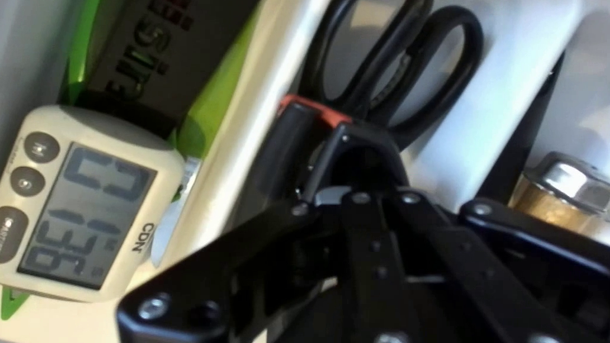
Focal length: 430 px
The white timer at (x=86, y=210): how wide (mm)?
62 mm
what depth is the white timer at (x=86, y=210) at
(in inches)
6.9 in
